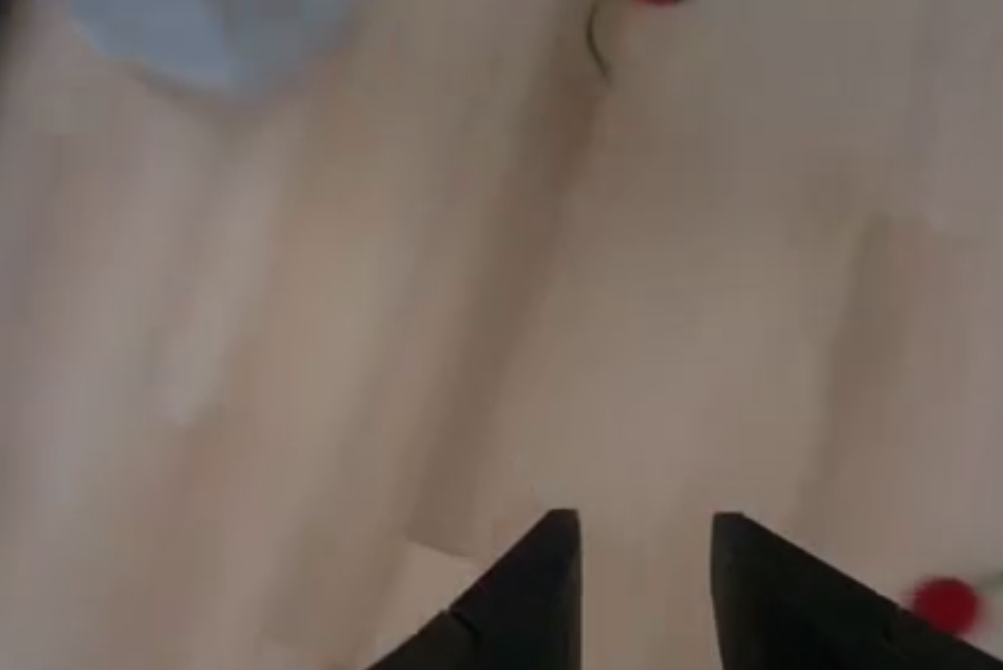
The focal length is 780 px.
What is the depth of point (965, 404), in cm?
27.4
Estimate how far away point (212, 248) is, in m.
0.318
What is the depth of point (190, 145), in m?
0.326
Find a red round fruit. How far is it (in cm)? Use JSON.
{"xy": [944, 601], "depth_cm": 26.5}
